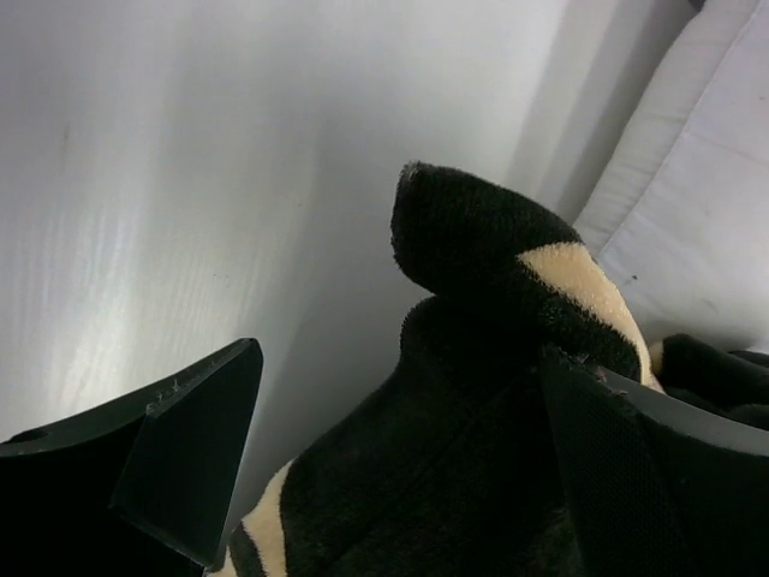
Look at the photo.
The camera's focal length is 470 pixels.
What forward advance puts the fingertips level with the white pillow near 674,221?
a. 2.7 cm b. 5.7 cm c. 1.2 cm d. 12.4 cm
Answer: d
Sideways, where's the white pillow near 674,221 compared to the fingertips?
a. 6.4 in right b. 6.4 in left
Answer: a
